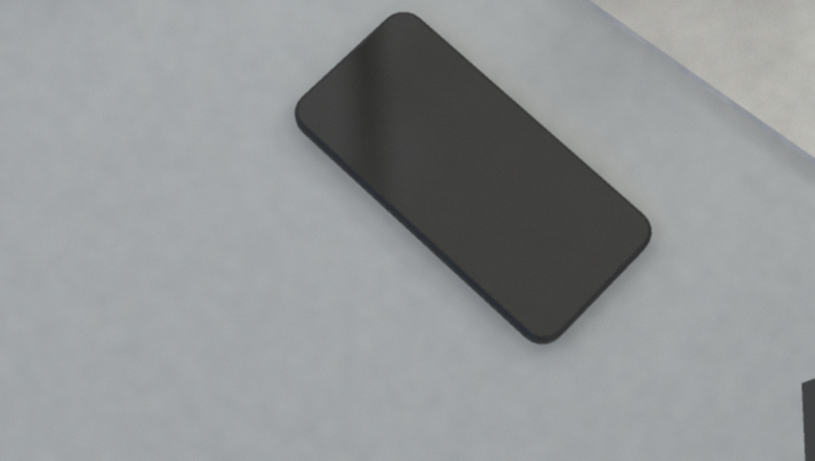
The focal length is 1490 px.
Between the point at (322, 172) and the phone at (474, 177), the distance is 67 millimetres.
The range from the camera to the point at (573, 112) is 664 millimetres.
The depth of the point at (92, 408) is 620 millimetres.
The camera depth at the point at (185, 306) is 634 millimetres.
From the look of it, the phone at (474, 177) is 645 millimetres from the camera.
From the look of it, the point at (543, 459) is 615 millimetres from the camera.
